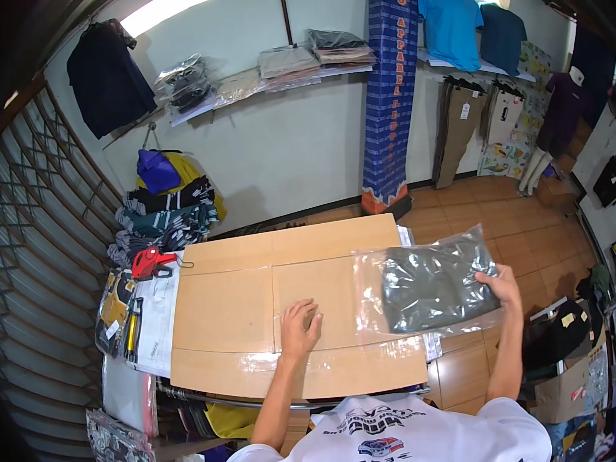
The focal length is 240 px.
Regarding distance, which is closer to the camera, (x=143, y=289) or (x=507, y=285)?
(x=507, y=285)

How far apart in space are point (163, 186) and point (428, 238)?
5.762 ft

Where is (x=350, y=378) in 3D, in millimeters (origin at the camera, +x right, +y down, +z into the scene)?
(97, 358, 486)

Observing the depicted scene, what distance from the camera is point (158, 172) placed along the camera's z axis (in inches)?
46.65

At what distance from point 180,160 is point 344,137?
1130 mm

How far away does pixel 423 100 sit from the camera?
55.07 inches

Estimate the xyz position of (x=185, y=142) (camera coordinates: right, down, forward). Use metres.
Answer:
(-0.882, -0.630, 1.438)

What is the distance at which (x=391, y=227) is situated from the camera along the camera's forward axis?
0.683 m

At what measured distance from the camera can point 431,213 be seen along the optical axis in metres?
1.738

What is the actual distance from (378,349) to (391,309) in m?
0.106

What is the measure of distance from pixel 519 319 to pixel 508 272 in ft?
0.394

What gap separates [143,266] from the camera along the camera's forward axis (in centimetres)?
75.5

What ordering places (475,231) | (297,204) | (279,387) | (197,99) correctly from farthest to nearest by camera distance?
(297,204) → (197,99) → (475,231) → (279,387)

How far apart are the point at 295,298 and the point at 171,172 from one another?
3.868ft

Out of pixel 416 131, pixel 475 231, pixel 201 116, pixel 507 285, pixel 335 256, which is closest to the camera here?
pixel 507 285

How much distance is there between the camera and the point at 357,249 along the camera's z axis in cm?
66.0

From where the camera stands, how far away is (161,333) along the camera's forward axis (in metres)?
0.635

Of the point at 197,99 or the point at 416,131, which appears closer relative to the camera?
the point at 197,99

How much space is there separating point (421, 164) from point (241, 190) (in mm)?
1489

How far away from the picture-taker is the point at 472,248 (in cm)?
48.7

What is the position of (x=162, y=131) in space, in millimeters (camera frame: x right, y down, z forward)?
(-1025, -696, 1314)

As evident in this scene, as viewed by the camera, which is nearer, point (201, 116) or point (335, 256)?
point (335, 256)

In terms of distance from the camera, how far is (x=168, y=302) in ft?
2.282
